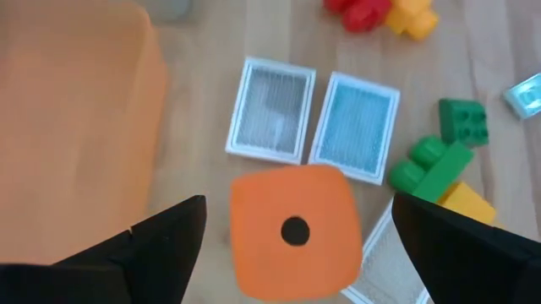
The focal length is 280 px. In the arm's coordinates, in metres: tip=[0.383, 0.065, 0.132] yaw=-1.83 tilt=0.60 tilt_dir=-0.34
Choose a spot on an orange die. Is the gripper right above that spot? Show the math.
Orange die: pixel (296, 226)
Where the gripper would land: (285, 210)
Offset right in the picture ~ 0.006 m
Offset up in the picture ~ -0.010 m
Picture right, in the arm's axes = (cos(yaw), sin(yaw)) = (cos(-1.83), sin(-1.83)) = (-0.256, -0.967)
Picture up, in the arm's axes = (-sin(yaw), cos(yaw)) = (0.967, -0.256)
Move = offset right * picture right + offset up * picture up = 0.006 * (-0.256, -0.967) + (-0.010) * (0.967, -0.256) = (-0.011, -0.003) m
Target = tip + move = (0.383, 0.065) + (-0.011, -0.003) = (0.372, 0.062) m
Distance to move = sqrt((-0.011)**2 + (-0.003)**2) = 0.011 m
Lined up (within 0.02 m)? 0.011 < 0.02, so yes
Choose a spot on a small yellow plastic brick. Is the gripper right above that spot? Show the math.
Small yellow plastic brick: pixel (461, 199)
Where the gripper would land: (285, 210)
Offset right in the picture ~ 0.147 m
Offset up in the picture ~ 0.010 m
Picture right, in the arm's axes = (cos(yaw), sin(yaw)) = (cos(-1.83), sin(-1.83)) = (-0.256, -0.967)
Picture up, in the arm's axes = (-sin(yaw), cos(yaw)) = (0.967, -0.256)
Move = offset right * picture right + offset up * picture up = 0.147 * (-0.256, -0.967) + 0.010 * (0.967, -0.256) = (-0.028, -0.145) m
Target = tip + move = (0.383, 0.065) + (-0.028, -0.145) = (0.355, -0.080) m
Distance to move = sqrt((-0.028)**2 + (-0.145)**2) = 0.148 m
Lined up (within 0.02 m)? 0.148 >= 0.02, so no
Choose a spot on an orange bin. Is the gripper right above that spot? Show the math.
Orange bin: pixel (83, 75)
Where the gripper would land: (285, 210)
Offset right in the picture ~ -0.186 m
Offset up in the picture ~ 0.132 m
Picture right, in the arm's axes = (cos(yaw), sin(yaw)) = (cos(-1.83), sin(-1.83)) = (-0.256, -0.967)
Picture up, in the arm's axes = (-sin(yaw), cos(yaw)) = (0.967, -0.256)
Move = offset right * picture right + offset up * picture up = -0.186 * (-0.256, -0.967) + 0.132 * (0.967, -0.256) = (0.175, 0.146) m
Target = tip + move = (0.383, 0.065) + (0.175, 0.146) = (0.558, 0.211) m
Distance to move = sqrt(0.175**2 + 0.146**2) = 0.228 m
Lined up (within 0.02 m)? 0.228 >= 0.02, so no
